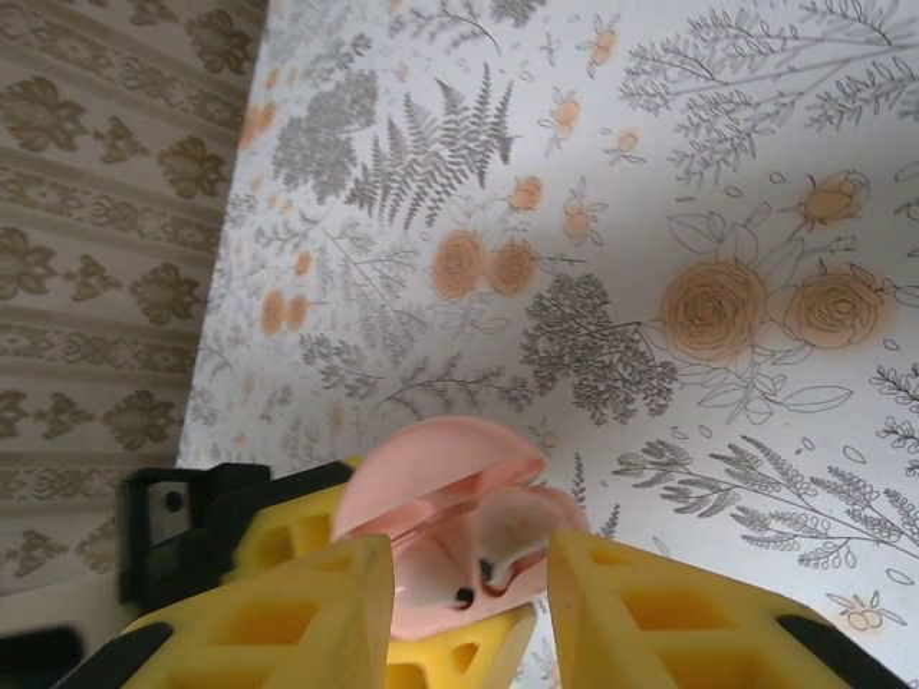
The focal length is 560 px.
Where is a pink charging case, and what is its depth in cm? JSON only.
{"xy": [445, 487], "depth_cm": 10.6}
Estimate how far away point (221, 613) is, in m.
0.066
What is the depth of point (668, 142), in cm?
24.0
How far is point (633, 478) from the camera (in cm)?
23.1
